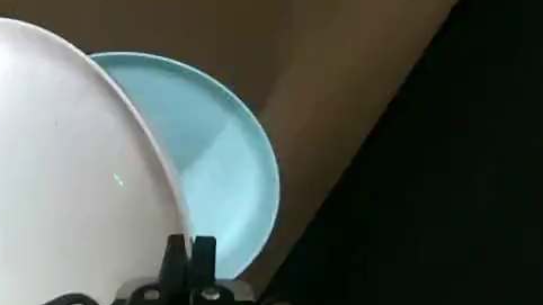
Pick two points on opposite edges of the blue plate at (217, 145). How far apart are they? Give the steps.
True span ≈ 15.5 cm
Edges: (155, 55), (264, 244)
Span in the image = √((264 - 155)² + (244 - 55)²) = 218 px
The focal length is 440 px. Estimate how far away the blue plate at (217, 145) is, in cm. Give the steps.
Distance from the camera = focal length × true span / span in the image = 440 × 15.5 / 218 = 31.3 cm
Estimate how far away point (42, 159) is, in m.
0.18
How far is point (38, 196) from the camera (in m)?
0.18
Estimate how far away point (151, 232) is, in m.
0.16
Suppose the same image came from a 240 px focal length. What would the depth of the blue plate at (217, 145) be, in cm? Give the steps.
Distance from the camera = focal length × true span / span in the image = 240 × 15.5 / 218 = 17.1 cm
